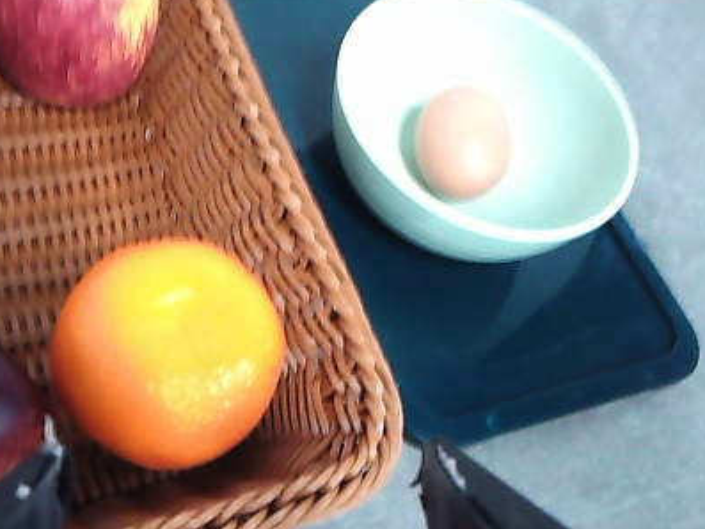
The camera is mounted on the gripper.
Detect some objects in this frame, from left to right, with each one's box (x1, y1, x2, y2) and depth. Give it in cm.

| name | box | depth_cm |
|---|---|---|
| orange fruit | [50, 238, 286, 469] | 24.6 |
| brown egg | [416, 87, 511, 199] | 36.9 |

